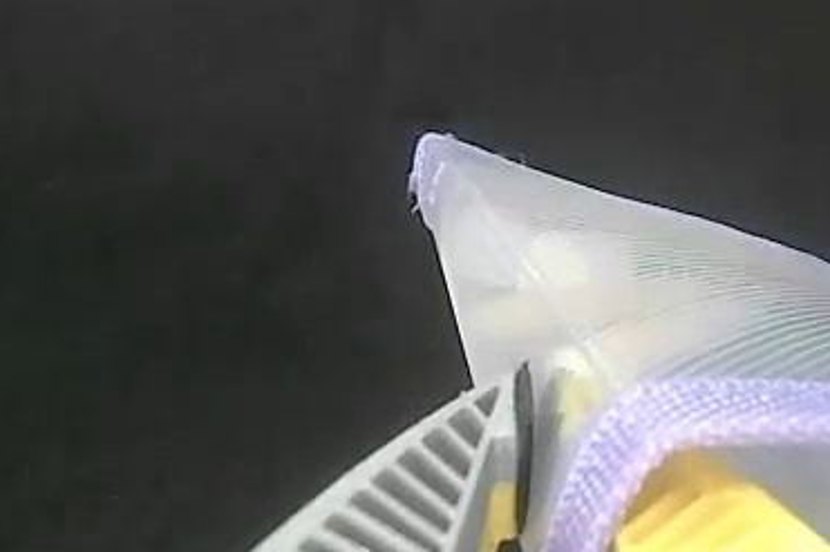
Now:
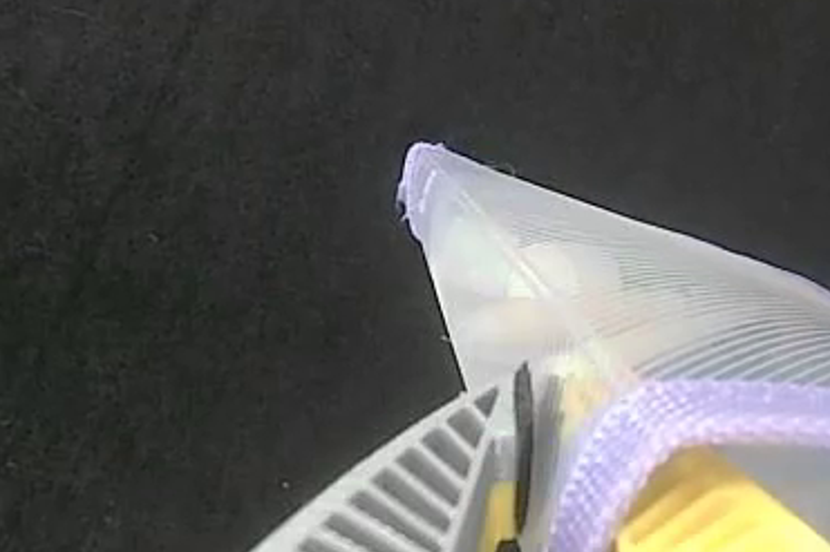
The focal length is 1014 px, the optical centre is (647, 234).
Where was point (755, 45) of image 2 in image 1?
out of view
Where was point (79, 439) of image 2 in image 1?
[212, 471]
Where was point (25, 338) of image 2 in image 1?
[174, 370]
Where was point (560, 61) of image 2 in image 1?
[685, 150]
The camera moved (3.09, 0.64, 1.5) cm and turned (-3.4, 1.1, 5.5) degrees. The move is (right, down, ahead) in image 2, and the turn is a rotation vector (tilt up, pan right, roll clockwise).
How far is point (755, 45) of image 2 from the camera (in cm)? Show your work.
Same point in image 1: out of view, so can't triangulate
Estimated depth ≈ 35.7 cm
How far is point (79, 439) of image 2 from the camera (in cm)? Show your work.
Same point in image 1: (212, 471)
Lens distortion: small
Without the rotation = (212, 471) rotated by (3.4, -1.1, -5.5) degrees = (217, 451)
Disparity in x = 217 − 79 = 138 px
Pixels from centre = 217 − 647 = -430 px
Depth = (focal length × move right − pixels from centre × move ahead) / disparity = (1014 × 3.09 − (-430) × 1.5) / 138 = (3133.26 − (-645)) / 138 = 3778.26 / 138 = 27.4 cm
